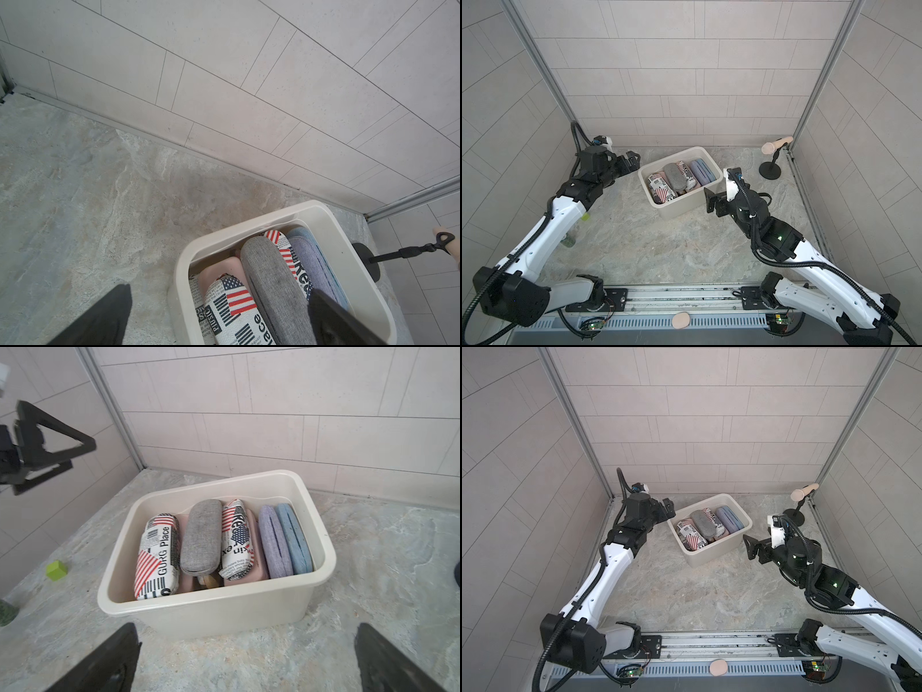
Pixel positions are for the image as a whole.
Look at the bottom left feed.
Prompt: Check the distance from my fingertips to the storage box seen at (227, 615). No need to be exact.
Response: 10 inches

